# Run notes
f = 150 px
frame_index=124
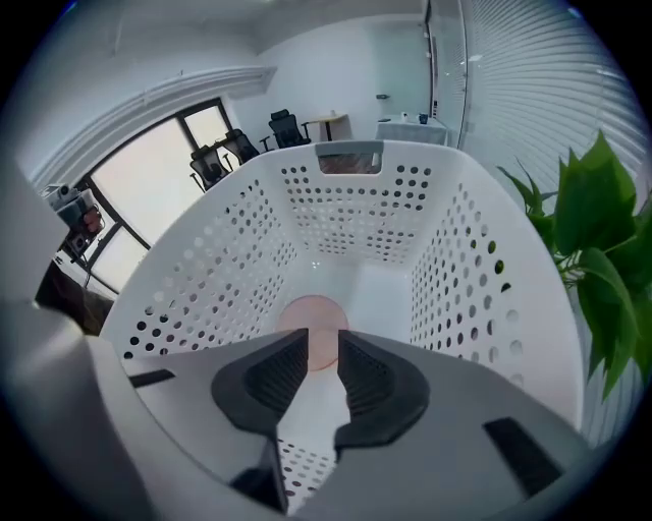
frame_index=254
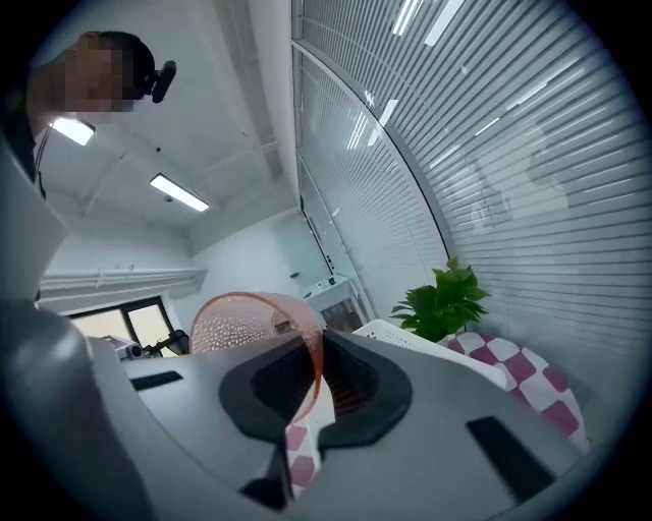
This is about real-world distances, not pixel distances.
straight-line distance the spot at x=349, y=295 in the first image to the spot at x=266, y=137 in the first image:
308.2 centimetres
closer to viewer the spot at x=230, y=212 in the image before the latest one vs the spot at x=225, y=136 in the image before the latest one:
The spot at x=230, y=212 in the image before the latest one
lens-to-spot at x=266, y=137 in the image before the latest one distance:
222.3 centimetres
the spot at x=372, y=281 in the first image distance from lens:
27.0 centimetres
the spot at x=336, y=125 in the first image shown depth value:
243.8 centimetres
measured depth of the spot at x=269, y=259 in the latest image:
333.5 centimetres
